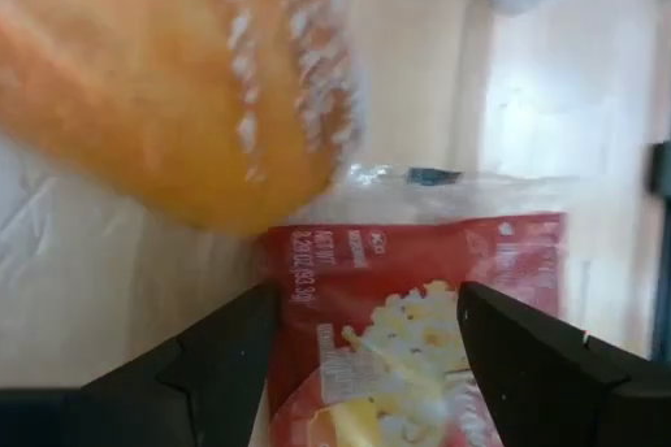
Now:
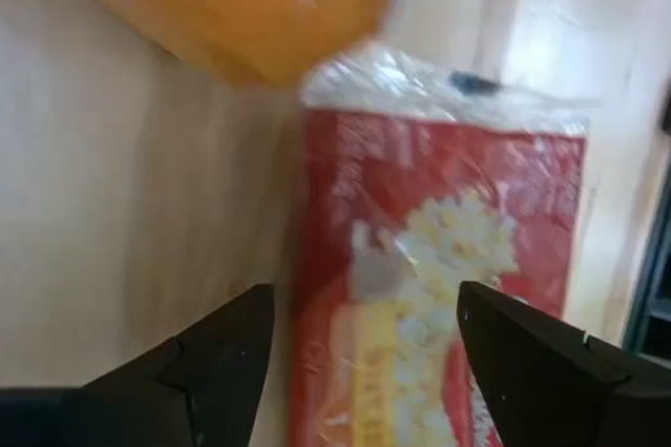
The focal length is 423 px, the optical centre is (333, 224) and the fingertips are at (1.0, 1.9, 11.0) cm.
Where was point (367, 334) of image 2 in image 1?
[347, 435]
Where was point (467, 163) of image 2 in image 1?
[428, 255]
